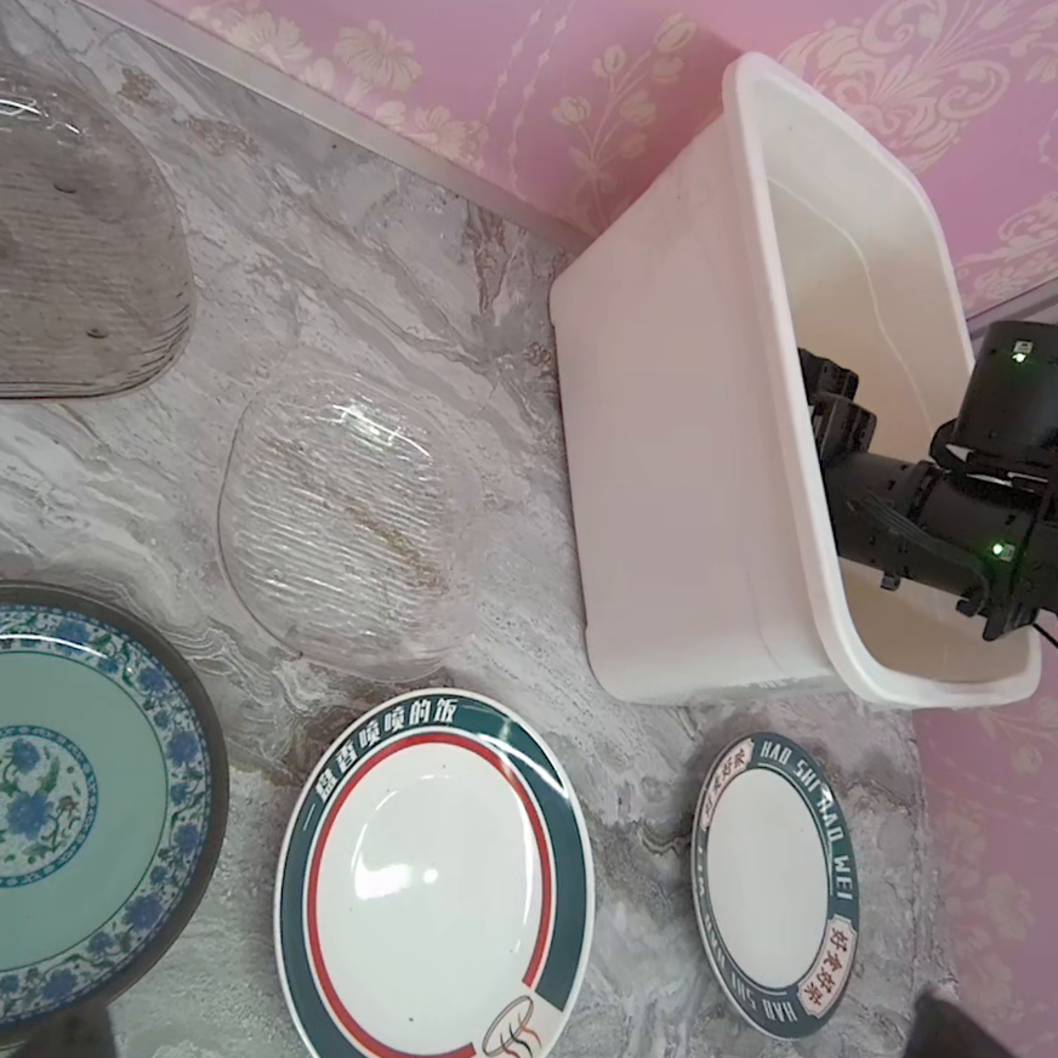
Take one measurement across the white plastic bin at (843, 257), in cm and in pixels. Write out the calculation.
True span ≈ 30.7 cm
Edge pixels: (749, 55), (817, 689)
Span in pixels = sqrt((817 - 749)^2 + (689 - 55)^2) = 638 px
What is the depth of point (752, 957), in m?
0.529
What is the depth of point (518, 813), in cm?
44.0
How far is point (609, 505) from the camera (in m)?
0.503
